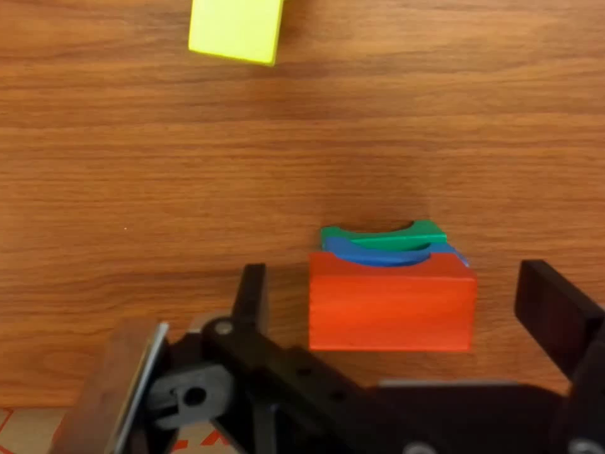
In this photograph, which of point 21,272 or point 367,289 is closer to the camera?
point 367,289

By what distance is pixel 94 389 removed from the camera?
9.4cm

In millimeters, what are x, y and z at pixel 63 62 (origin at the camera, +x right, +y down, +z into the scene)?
(-122, -85, 242)

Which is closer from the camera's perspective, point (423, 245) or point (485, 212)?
point (423, 245)

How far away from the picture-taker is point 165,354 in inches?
4.27

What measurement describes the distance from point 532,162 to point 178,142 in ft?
0.630

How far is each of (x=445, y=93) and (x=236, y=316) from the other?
0.176m

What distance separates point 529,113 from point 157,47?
0.645 ft

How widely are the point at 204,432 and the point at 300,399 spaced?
0.224 m

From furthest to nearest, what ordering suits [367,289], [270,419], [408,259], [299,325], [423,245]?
[299,325], [423,245], [408,259], [367,289], [270,419]

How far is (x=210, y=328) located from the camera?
0.379ft

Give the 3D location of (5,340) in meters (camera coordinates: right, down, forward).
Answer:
(-0.179, 0.069, 0.286)

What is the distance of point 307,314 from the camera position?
27.7 centimetres

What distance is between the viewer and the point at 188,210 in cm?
26.1

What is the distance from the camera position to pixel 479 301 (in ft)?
0.891

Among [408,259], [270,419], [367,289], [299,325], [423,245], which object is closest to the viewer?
[270,419]

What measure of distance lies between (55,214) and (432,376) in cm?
24.2

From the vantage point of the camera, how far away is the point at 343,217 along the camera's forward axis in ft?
0.851

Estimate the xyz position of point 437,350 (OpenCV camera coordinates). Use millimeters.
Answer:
(53, 48, 180)

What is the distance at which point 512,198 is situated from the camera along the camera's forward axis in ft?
0.832

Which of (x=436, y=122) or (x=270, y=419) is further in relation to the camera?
(x=436, y=122)

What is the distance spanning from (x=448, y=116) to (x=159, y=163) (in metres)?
0.157

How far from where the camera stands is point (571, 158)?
0.810ft
